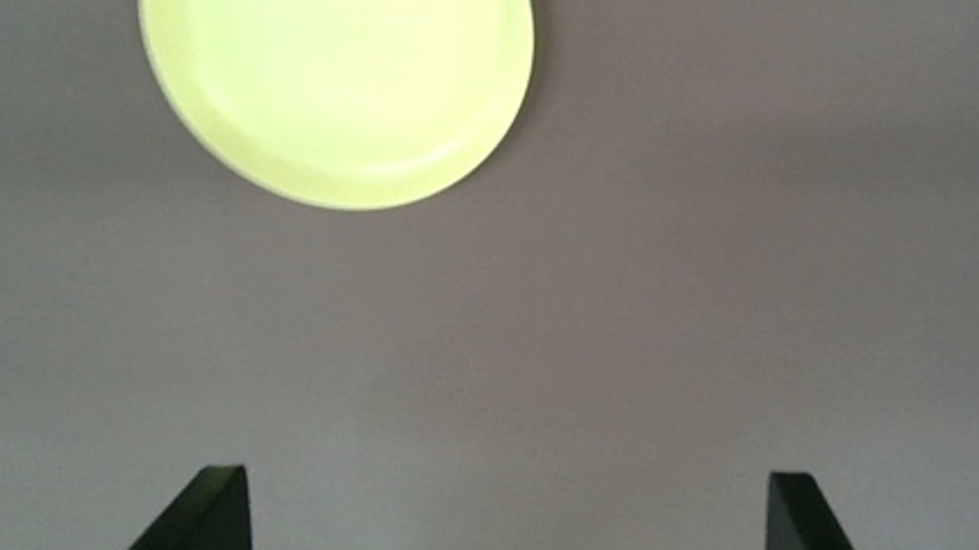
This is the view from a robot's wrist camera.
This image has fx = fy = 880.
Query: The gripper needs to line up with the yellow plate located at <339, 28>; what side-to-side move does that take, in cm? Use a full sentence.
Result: The side offset from the fingertips to the yellow plate located at <339, 28> works out to 10.3 centimeters to the left.
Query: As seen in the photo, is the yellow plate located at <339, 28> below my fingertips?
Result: No.
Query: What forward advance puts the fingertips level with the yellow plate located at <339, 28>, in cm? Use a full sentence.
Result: The remaining forward travel before the fingers are even with the yellow plate located at <339, 28> is 28.4 centimeters.
